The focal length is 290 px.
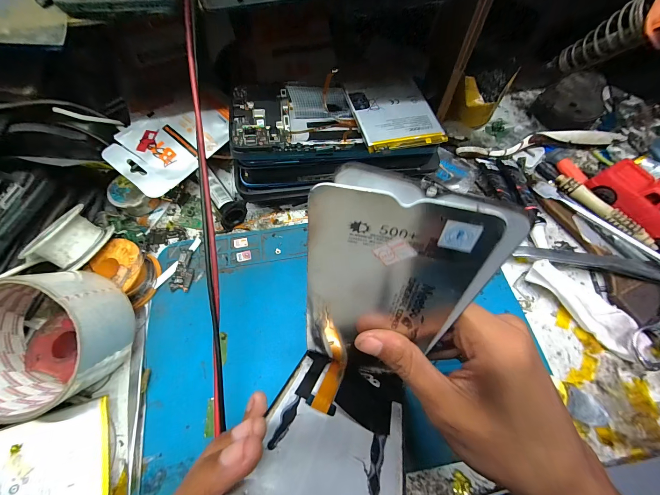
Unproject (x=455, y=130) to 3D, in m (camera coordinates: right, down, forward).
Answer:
(0.139, -0.129, 0.316)

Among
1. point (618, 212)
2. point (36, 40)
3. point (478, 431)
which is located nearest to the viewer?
point (478, 431)

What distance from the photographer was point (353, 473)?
0.13m

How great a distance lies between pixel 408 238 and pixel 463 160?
0.779ft

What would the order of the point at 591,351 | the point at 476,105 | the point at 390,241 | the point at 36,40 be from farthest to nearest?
the point at 476,105, the point at 591,351, the point at 36,40, the point at 390,241

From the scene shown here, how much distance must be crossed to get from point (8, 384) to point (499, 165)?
0.43m

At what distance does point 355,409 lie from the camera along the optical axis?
16.7cm

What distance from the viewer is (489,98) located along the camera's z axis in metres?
0.30

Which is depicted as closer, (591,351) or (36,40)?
(36,40)

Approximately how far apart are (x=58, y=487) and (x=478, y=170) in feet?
1.33

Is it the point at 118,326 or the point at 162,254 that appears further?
the point at 162,254

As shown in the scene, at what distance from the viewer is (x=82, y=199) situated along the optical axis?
0.27 m

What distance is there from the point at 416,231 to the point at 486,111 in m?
0.27

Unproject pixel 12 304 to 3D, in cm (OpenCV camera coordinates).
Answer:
(-21.8, 3.9, 19.6)

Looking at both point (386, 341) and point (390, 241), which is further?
point (386, 341)

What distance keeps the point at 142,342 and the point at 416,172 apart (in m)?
0.26

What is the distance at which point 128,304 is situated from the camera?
209mm

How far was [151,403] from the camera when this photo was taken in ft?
0.67

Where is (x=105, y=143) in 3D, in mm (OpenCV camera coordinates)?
(-200, -93, 255)

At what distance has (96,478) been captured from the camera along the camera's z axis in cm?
17.5

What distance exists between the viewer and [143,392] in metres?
0.21

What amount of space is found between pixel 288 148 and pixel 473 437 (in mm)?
204

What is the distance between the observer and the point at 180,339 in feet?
0.74
